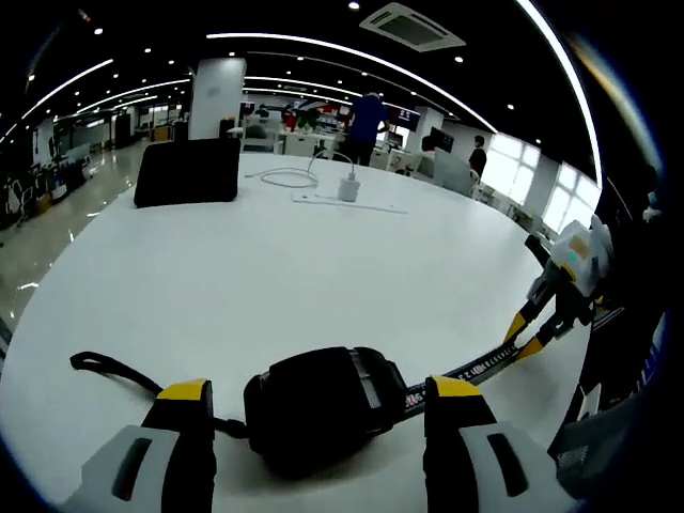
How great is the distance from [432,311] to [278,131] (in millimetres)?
2966

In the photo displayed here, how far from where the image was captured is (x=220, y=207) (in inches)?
14.10

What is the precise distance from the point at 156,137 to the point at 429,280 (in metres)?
6.51

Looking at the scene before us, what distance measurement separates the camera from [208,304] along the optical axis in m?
0.20

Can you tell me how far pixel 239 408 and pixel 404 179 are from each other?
113.0cm

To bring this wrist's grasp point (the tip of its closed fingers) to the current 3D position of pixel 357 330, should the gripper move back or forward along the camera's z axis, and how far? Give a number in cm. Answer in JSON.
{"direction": "forward", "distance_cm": 9.7}

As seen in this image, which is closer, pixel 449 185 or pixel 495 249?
pixel 495 249

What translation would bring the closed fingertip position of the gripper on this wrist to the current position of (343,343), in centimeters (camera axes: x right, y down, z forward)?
(1.0, 0.6, 8.2)

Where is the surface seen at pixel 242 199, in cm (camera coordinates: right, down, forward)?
(-16.8, -14.0, 40.3)

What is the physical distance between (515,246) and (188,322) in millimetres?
1018

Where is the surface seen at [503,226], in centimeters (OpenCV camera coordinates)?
(93.0, -24.4, 92.8)

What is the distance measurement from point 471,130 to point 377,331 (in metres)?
7.06

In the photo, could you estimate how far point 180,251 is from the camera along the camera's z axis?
9.63 inches

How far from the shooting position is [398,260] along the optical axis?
339 mm

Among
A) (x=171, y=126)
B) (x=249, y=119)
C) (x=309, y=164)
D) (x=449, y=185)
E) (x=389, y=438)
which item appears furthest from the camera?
(x=171, y=126)

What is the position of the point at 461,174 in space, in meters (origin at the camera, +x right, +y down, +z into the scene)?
(0.971, -0.713, 1.355)

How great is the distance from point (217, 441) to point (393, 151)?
392.3 centimetres

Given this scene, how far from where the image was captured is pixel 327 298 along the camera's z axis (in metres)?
0.24

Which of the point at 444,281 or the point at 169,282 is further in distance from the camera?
the point at 444,281

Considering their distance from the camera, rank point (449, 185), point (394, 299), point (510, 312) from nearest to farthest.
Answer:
point (394, 299) → point (510, 312) → point (449, 185)

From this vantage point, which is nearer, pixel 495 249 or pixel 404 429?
pixel 404 429

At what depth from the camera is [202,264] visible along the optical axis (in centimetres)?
23.7

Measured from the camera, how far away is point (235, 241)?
0.29 meters

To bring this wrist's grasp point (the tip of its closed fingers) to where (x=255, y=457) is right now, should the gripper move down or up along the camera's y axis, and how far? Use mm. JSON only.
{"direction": "down", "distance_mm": 61}

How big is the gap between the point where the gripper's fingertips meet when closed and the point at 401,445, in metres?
0.09

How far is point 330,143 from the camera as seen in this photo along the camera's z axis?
307.1 centimetres

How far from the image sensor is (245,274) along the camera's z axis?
241 millimetres
